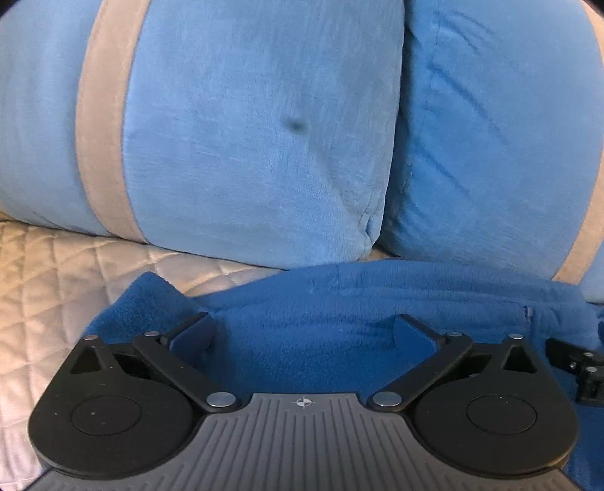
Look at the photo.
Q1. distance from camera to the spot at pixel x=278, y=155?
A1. 151 millimetres.

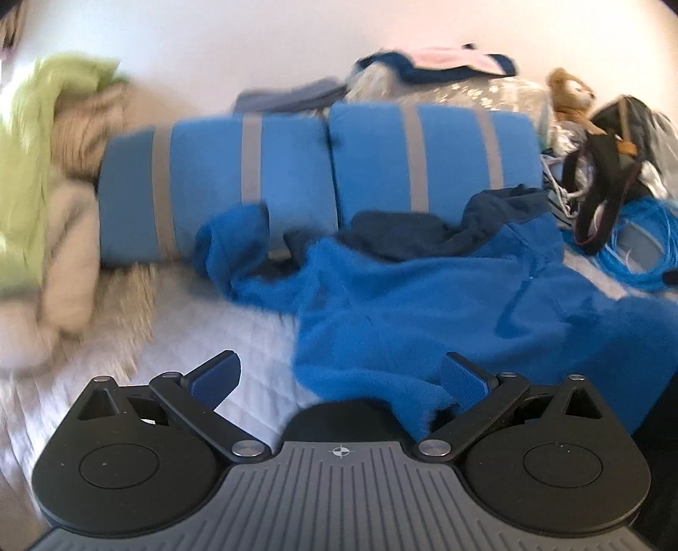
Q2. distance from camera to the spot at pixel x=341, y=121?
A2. 632 millimetres.

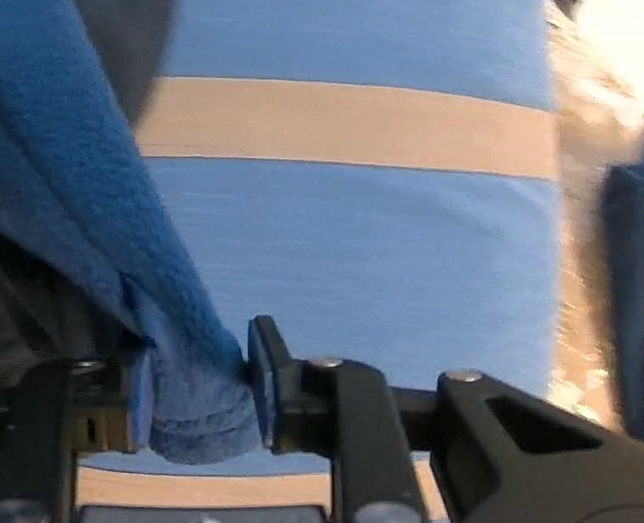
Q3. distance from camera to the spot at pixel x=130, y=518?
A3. 58 millimetres.

